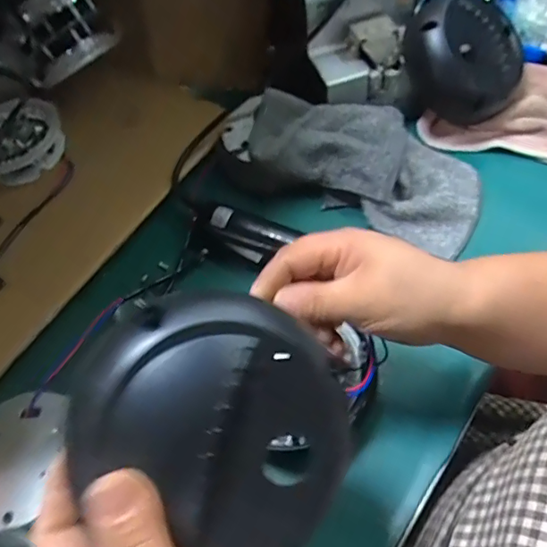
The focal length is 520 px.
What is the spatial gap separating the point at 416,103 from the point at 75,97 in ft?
1.30

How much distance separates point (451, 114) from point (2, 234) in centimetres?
48.6

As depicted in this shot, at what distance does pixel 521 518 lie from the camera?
261mm

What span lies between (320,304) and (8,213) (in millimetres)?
412

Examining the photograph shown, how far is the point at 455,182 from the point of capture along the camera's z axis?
0.53 meters

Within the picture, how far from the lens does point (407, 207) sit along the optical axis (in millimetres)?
501

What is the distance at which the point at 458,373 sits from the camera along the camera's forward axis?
0.45m

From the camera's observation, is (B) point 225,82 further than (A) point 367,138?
Yes

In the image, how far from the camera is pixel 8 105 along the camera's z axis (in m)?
0.62

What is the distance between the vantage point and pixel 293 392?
0.24 m

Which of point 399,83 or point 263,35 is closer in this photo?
point 399,83

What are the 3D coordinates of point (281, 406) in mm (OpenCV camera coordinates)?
(3, 60, 234)

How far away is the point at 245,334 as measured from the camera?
9.09 inches

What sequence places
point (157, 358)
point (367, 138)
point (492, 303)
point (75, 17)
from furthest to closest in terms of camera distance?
point (75, 17)
point (367, 138)
point (492, 303)
point (157, 358)

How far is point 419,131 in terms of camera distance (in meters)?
0.56

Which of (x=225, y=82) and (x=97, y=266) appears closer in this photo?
(x=97, y=266)

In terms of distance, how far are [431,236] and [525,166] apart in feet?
0.47

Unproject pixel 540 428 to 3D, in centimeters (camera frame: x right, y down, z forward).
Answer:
(15.0, 8.7, 29.3)

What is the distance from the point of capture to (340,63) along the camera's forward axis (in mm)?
529

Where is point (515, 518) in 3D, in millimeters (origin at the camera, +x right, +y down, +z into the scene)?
(124, 125, 266)

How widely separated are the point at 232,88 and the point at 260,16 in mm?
85

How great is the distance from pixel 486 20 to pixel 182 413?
0.48 metres

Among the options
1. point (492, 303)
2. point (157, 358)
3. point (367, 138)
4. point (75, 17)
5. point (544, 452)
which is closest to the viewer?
point (157, 358)
